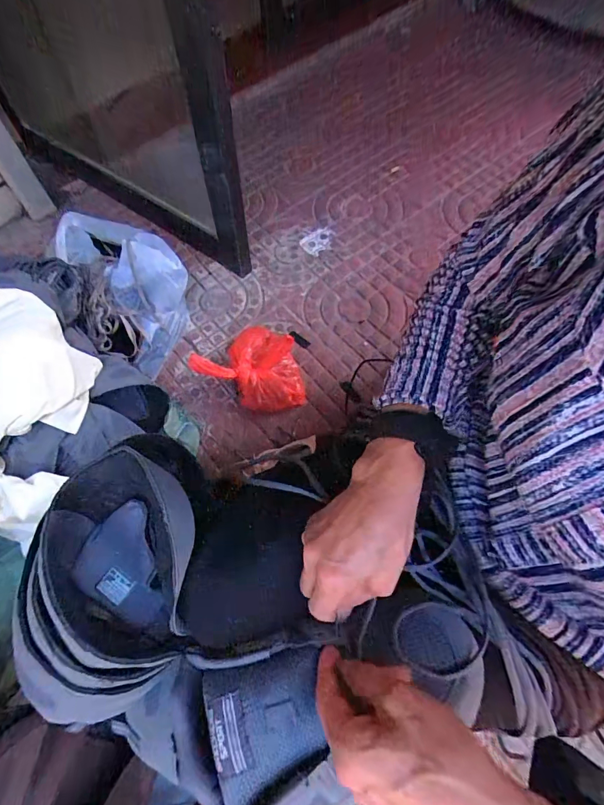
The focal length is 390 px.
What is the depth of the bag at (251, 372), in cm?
83.9
